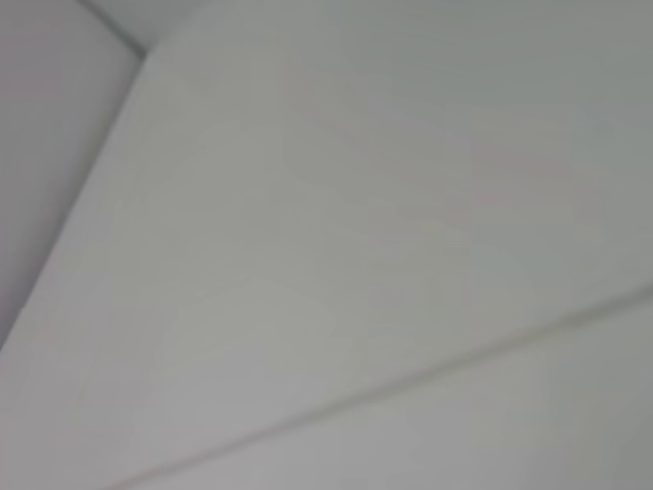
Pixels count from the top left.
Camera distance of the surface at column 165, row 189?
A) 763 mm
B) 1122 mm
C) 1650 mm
A
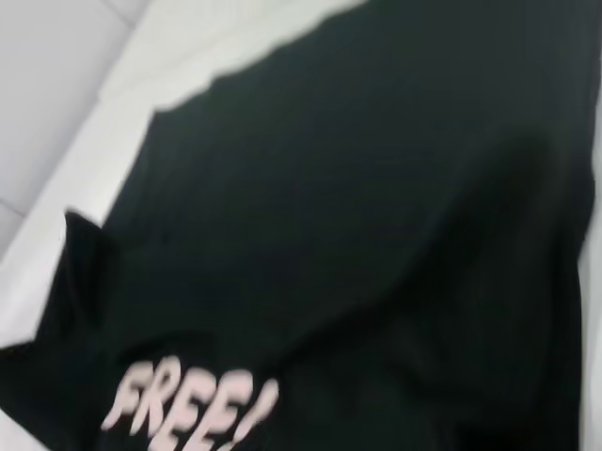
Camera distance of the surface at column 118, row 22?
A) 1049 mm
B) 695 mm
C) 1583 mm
A
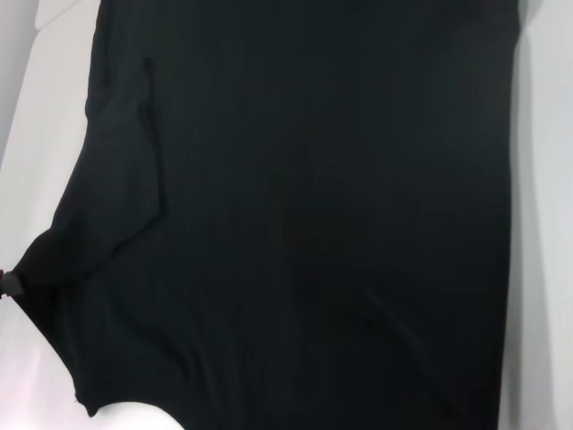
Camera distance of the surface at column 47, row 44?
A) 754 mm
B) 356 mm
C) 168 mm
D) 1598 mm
A
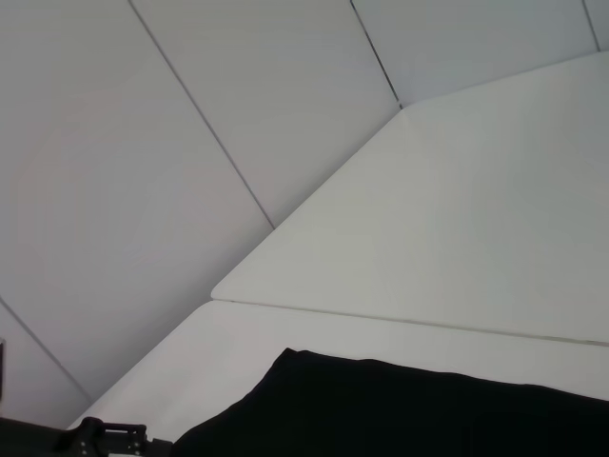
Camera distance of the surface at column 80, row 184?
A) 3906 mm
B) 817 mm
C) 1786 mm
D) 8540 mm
B
